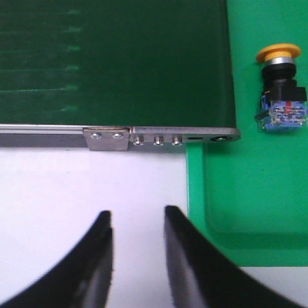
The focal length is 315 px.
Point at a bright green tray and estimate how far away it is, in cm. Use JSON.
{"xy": [267, 186], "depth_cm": 29.0}
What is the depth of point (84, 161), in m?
0.286
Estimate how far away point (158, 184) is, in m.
0.285
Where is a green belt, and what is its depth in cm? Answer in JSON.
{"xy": [81, 61], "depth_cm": 23.1}
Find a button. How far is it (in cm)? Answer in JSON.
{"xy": [280, 90], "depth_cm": 28.1}
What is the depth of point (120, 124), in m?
0.224
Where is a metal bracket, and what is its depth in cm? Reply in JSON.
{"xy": [158, 137], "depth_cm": 23.1}
